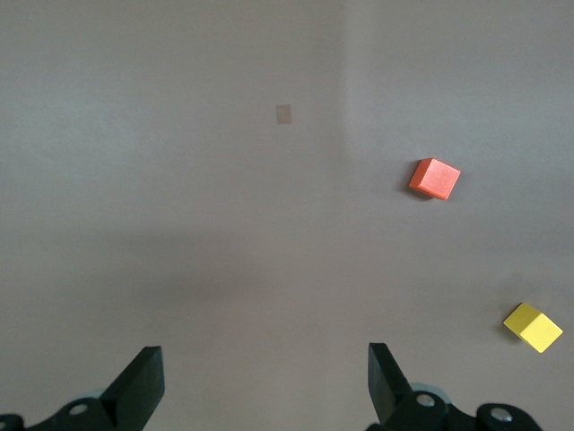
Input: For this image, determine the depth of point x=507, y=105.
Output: 55.4 centimetres
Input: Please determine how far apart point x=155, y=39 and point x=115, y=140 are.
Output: 17.3 centimetres
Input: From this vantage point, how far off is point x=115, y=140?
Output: 56.7 centimetres
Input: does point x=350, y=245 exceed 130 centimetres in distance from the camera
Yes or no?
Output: No
